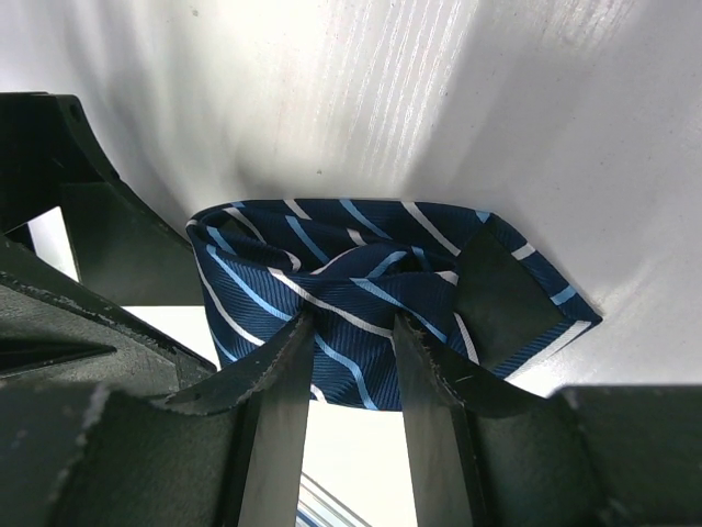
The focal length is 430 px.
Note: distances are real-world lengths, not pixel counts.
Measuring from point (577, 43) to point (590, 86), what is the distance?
0.42 inches

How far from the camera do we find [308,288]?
0.150 metres

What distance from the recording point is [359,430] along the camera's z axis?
0.260 meters

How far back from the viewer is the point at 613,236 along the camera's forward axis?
0.390 feet

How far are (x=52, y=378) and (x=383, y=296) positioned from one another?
12.3 centimetres

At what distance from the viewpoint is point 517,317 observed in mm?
145

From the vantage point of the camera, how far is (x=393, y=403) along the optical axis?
0.163 meters

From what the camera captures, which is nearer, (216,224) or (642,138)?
(642,138)

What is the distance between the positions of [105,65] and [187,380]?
0.495 feet

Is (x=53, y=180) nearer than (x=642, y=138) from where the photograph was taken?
No

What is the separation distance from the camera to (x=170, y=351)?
15.7 centimetres

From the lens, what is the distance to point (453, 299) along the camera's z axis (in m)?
0.153

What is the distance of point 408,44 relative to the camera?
120mm

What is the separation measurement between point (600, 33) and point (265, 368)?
0.111m

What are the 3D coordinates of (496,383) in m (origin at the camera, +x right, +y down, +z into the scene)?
(0.030, 0.023, 0.087)

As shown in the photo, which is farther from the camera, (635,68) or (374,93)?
(374,93)

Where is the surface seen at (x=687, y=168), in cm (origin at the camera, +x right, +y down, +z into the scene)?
(8.2, -2.6, 10.1)
